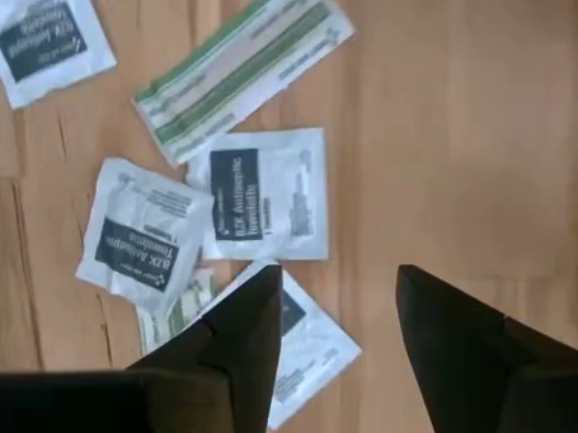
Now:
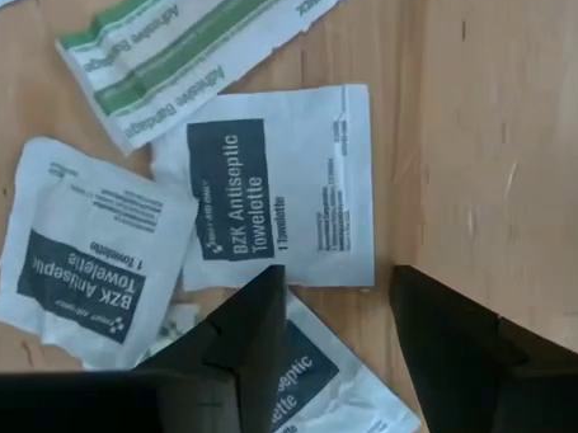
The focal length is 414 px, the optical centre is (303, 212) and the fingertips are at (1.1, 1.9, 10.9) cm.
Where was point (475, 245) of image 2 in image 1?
[394, 231]
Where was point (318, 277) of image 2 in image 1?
[292, 253]
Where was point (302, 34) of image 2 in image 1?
[281, 92]
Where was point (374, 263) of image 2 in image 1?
[328, 243]
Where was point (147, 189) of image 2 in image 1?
[183, 191]
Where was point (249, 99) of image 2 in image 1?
[250, 136]
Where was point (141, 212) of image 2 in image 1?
[178, 205]
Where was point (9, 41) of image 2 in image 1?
[99, 96]
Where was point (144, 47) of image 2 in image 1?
[184, 100]
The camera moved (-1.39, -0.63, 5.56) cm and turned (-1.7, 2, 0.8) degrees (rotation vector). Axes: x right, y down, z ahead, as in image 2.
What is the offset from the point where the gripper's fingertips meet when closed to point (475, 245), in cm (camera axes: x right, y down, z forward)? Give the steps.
In image 1: (394, 231)
Lens distortion: small
Corrected for the turn = (394, 231) rotated by (1.7, -2, -0.8) degrees = (379, 217)
Parallax in x = 379 - 475 = -96 px
Pixels from centre = 379 - 303 = 76 px
Depth = (focal length × move right - pixels from centre × move ahead) / parallax = (414 × (-1.39) - 76 × 5.56) / (-96) = (-575.46 - 422.56) / (-96) = -998.02 / (-96) = 10.4 cm
Right of the camera = (x - centre x) × depth / focal length = (475 - 303) × 10.4 / 414 = 4.3 cm
Down from the camera = (y - centre y) × depth / focal length = (245 - 212) × 10.4 / 414 = 0.8 cm
From the fingertips = (right, down, depth) - fingertips = (4.3, 0.8, 10.4) - (1.1, 1.9, 10.9) = (3.2, -1.1, -0.5) cm
Between the fingers? maybe
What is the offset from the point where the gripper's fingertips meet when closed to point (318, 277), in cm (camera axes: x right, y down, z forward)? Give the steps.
In image 1: (292, 253)
Lens distortion: small
Corrected for the turn = (292, 253) rotated by (1.7, -2, -0.8) degrees = (278, 241)
Parallax in x = 278 - 318 = -40 px
Pixels from centre = 278 - 303 = -25 px
Depth = (focal length × move right - pixels from centre × move ahead) / parallax = (414 × (-1.39) - (-25) × 5.56) / (-40) = (-575.46 - (-139)) / (-40) = -436.46 / (-40) = 10.9 cm
Right of the camera = (x - centre x) × depth / focal length = (318 - 303) × 10.9 / 414 = 0.4 cm
Down from the camera = (y - centre y) × depth / focal length = (277 - 212) × 10.9 / 414 = 1.7 cm
From the fingertips = (right, down, depth) - fingertips = (0.4, 1.7, 10.9) - (1.1, 1.9, 10.9) = (-0.7, -0.2, 0.0) cm
Between the fingers? yes
